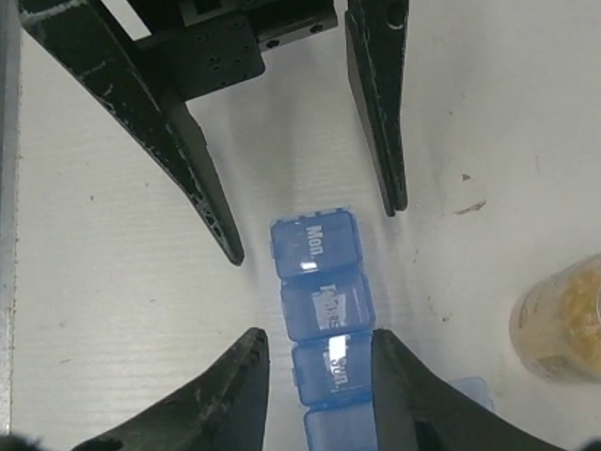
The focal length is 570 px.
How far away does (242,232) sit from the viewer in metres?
0.287

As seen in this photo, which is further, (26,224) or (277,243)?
(26,224)

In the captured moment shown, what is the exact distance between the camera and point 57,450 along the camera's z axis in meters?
0.266

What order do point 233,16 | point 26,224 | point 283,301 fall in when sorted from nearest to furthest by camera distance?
point 233,16
point 283,301
point 26,224

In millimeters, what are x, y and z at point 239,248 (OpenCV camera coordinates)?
(-26, 10, 242)

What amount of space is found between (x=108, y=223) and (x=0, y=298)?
0.067 m

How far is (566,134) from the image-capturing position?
28.6 cm

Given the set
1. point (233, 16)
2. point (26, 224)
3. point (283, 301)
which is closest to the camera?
point (233, 16)

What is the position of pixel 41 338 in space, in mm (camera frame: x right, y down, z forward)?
(-128, 56, 281)

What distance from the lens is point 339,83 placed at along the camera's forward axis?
304mm

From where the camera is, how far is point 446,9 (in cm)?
31.1

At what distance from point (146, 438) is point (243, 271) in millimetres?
205

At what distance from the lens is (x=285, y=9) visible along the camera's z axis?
240 millimetres

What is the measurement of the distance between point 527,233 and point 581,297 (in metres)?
0.080

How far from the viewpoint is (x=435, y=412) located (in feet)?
0.288

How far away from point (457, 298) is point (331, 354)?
70 millimetres

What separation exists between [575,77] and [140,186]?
232mm

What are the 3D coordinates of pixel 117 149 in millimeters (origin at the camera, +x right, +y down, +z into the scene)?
(-96, -39, 306)

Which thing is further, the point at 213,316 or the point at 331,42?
the point at 331,42

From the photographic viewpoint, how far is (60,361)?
27.8 cm

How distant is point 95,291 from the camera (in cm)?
28.5

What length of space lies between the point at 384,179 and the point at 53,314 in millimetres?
178

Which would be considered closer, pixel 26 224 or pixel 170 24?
pixel 170 24
